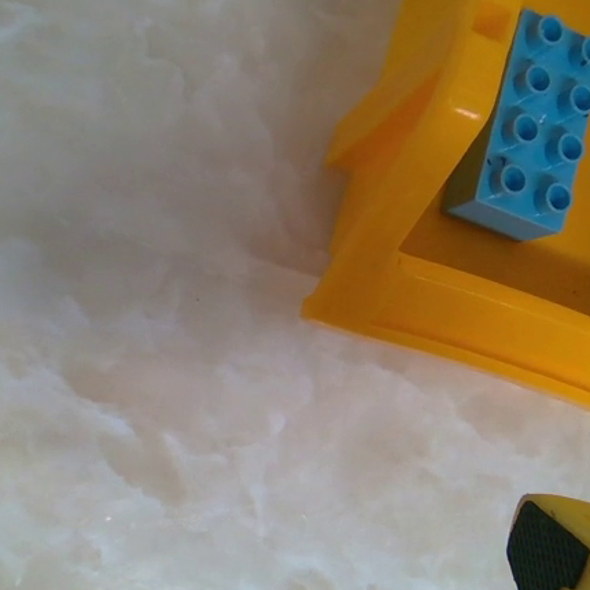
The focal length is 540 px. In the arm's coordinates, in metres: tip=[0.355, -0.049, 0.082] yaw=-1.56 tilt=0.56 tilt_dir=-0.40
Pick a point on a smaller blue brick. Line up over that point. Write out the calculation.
Smaller blue brick: at (512, 183)
Spot straight below the gripper: (185, 448)
Error right in the picture ~ 0.094 m
Error up in the picture ~ 0.080 m
Picture right, in the arm's axes = (cos(yaw), sin(yaw)) = (cos(-1.56), sin(-1.56)) = (0.011, -1.000)
Picture up, in the arm's axes = (-sin(yaw), cos(yaw)) = (1.000, 0.011)
Move = error right * picture right + error up * picture up = 0.094 * (0.011, -1.000) + 0.080 * (1.000, 0.011) = (0.081, -0.093) m
Goal = tip + move = (0.355, -0.049) + (0.081, -0.093) = (0.436, -0.142) m
Length of the move = sqrt(0.081**2 + (-0.093)**2) = 0.123 m
Lined up before the move (within 0.02 m)? 0.123 >= 0.02, so no
